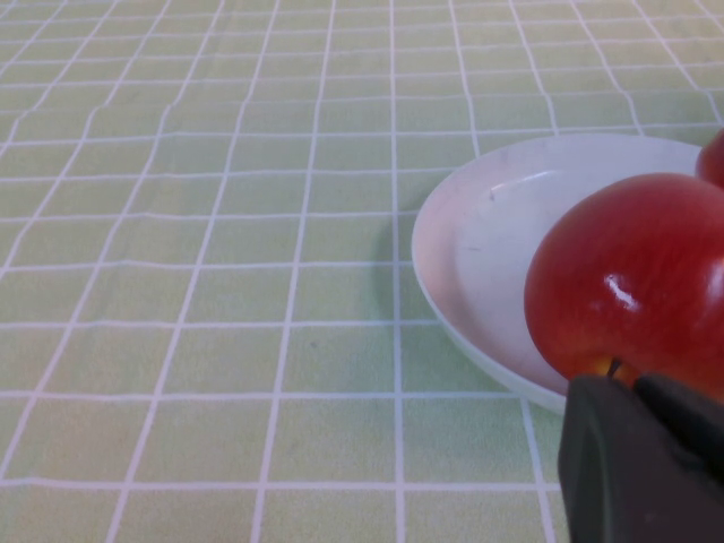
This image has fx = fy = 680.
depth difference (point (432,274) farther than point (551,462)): 5.9 cm
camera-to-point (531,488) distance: 24.0 cm
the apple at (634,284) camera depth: 21.5 cm
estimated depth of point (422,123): 42.8 cm
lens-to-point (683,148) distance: 35.3 cm
